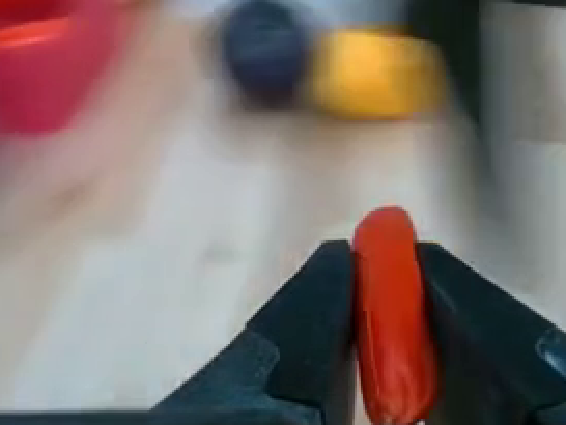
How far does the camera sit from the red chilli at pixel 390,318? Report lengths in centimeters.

8.9

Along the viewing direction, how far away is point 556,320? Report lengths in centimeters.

31.3

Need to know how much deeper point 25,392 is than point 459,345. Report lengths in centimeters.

22.6

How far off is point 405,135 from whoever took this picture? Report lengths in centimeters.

39.8

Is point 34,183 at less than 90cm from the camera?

yes

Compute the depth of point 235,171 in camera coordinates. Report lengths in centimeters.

38.5

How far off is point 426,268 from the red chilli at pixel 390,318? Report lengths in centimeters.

1.1

